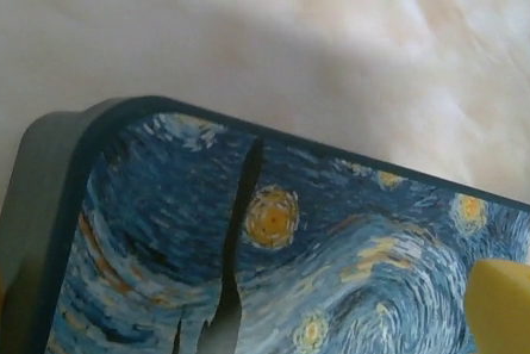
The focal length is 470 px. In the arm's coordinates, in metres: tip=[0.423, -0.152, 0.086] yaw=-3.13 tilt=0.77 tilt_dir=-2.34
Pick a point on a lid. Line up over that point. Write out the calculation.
Lid: at (309, 272)
Where the gripper would land: (233, 279)
Gap right in the picture ≈ 0.015 m
Gap up in the picture ≈ 0.001 m
Picture right, in the arm's axes = (cos(yaw), sin(yaw)) = (cos(-3.13), sin(-3.13)) = (-1.000, -0.012)
Picture up, in the arm's axes = (-sin(yaw), cos(yaw)) = (0.012, -1.000)
Move = gap right × picture right + gap up × picture up = 0.015 × (-1.000, -0.012) + 0.001 × (0.012, -1.000) = (-0.015, -0.001) m
New position = tip + move = (0.423, -0.152) + (-0.015, -0.001) = (0.408, -0.153) m
Length of the move = √((-0.015)² + (-0.001)²) = 0.015 m
Already lined up (within 0.02 m)? 0.015 < 0.02, so yes
